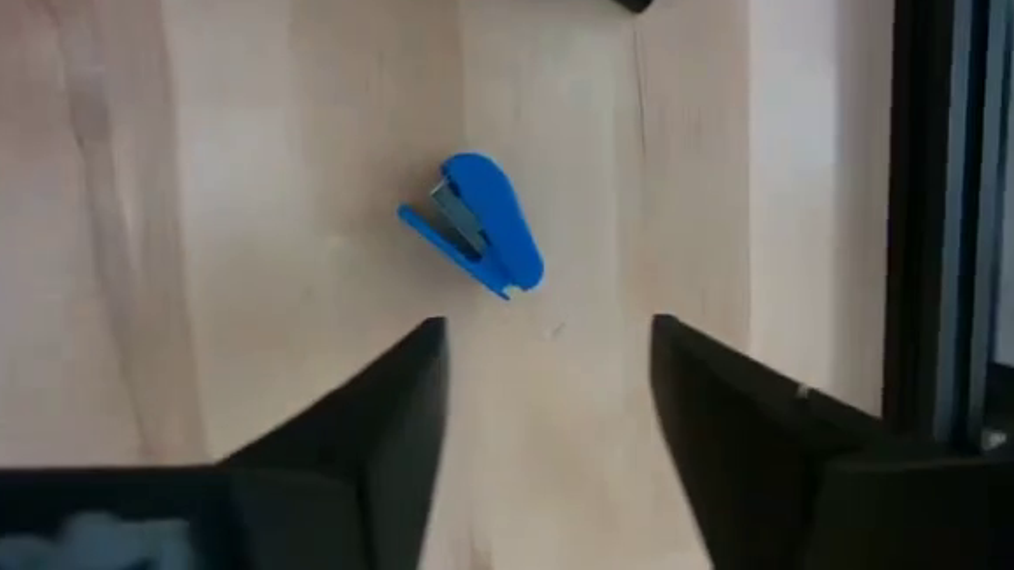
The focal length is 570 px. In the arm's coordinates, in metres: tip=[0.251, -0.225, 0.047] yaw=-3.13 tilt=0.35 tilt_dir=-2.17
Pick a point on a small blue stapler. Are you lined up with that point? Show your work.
Small blue stapler: pixel (478, 223)
Going straight down, the gripper lands at: (505, 305)
Error right in the image ≈ -0.011 m
Error up in the image ≈ 0.023 m
Image right, in the arm's axes = (cos(yaw), sin(yaw)) = (cos(-3.13), sin(-3.13)) = (-1.000, -0.012)
Image up, in the arm's axes = (-sin(yaw), cos(yaw)) = (0.012, -1.000)
Move = error right · image right + error up · image up = -0.011 · (-1.000, -0.012) + 0.023 · (0.012, -1.000) = (0.011, -0.023) m
Goal = tip + move = (0.251, -0.225) + (0.011, -0.023) = (0.262, -0.248) m
Length of the move = √(0.011² + (-0.023)²) = 0.025 m
Lined up (within 0.02 m)? 0.025 ≥ 0.02, so no
